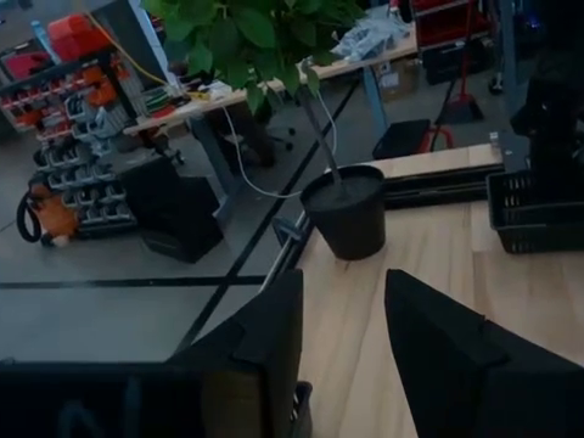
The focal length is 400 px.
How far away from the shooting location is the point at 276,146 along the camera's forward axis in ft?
11.674

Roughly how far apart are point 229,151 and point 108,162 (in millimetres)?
911

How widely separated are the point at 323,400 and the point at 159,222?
219.9cm

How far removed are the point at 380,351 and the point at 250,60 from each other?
31.9 centimetres

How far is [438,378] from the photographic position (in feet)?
0.235

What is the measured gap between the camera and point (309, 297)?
521 millimetres

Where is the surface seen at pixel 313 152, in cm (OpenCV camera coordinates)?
(18.7, -56.3, 335.8)

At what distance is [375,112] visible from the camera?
2.426 meters

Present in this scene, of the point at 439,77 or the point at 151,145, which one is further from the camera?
the point at 439,77

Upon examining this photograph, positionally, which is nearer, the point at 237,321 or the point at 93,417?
the point at 93,417

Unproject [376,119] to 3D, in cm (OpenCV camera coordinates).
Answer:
(54.0, -62.9, 247.9)

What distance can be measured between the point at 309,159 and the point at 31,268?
94.87 inches

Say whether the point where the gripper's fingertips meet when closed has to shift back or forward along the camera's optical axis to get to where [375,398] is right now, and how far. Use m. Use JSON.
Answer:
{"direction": "forward", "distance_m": 0.259}

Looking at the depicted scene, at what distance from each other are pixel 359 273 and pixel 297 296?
0.451m

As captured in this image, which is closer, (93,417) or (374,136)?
(93,417)

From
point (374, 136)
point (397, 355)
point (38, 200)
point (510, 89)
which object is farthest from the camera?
point (38, 200)

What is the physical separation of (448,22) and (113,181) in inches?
116.38

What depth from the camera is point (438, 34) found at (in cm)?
329.8

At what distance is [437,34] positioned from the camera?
3.301 meters

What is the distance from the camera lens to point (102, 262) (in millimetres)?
2935

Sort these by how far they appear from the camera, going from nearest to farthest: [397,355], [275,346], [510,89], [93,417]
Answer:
[93,417] → [275,346] → [397,355] → [510,89]

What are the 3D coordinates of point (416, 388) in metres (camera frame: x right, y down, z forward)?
(0.027, 0.036, 0.082)

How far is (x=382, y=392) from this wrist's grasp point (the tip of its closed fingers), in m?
0.307

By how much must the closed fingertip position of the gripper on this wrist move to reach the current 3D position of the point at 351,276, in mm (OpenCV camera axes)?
(64, 58, 419)

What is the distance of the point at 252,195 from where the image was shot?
3.042m

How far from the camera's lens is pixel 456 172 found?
2.038 feet

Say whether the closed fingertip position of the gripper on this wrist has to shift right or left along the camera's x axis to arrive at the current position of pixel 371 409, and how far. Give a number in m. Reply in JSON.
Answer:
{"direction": "right", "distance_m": 0.058}
